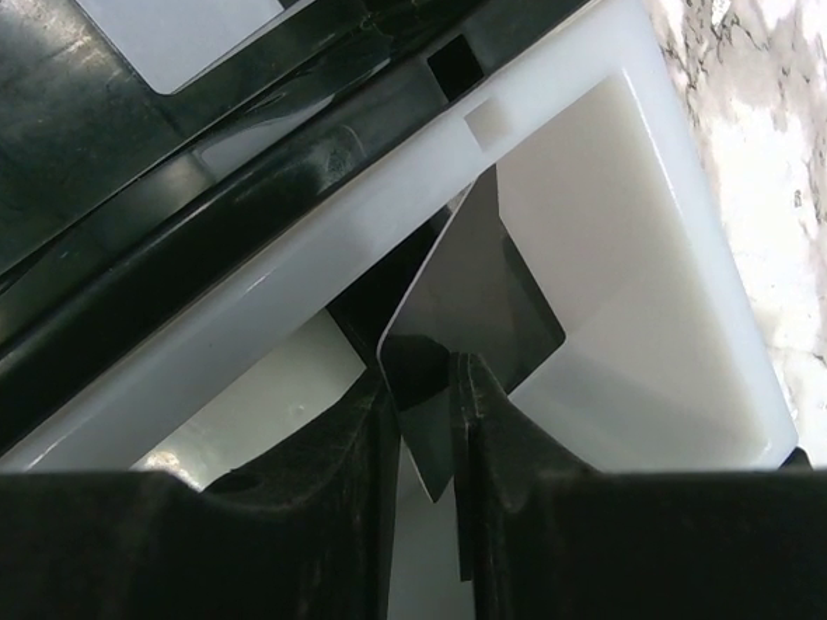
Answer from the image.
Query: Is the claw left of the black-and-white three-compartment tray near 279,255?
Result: No.
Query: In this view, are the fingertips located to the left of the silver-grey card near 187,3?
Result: No.
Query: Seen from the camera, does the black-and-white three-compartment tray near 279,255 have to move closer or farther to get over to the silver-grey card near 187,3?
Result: farther
